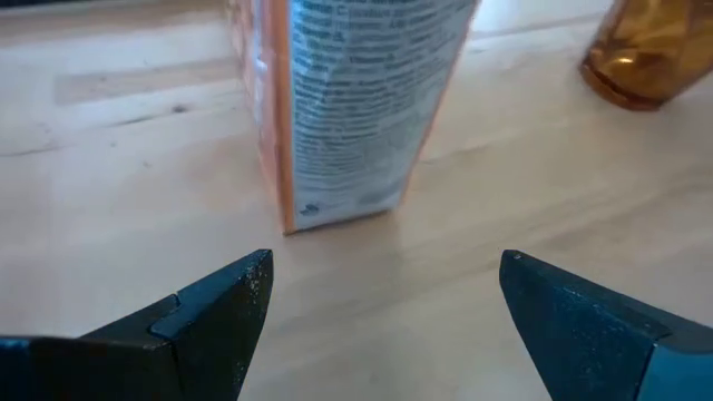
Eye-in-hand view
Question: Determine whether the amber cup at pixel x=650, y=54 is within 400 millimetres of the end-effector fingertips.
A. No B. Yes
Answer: B

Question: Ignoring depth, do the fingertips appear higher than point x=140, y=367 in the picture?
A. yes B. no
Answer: A

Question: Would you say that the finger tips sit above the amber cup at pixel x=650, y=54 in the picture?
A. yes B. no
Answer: B

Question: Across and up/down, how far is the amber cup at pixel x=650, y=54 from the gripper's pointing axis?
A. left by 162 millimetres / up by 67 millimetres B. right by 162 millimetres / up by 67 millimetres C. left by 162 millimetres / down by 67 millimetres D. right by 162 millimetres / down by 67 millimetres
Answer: B

